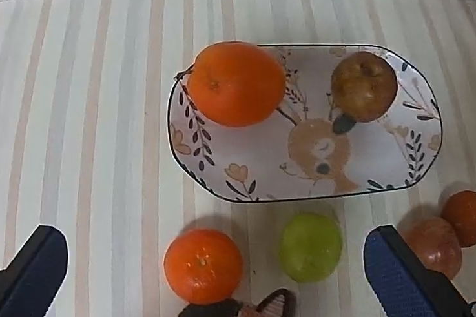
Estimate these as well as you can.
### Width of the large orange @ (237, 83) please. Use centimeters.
8.1 cm

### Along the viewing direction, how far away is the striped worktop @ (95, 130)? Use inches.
15.3 in

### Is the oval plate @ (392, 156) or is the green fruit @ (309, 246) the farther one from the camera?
The oval plate

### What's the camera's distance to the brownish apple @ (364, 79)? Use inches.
13.4 in

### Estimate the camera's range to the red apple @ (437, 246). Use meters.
0.284 m

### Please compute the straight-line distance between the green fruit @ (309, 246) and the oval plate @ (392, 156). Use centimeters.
14.0 cm

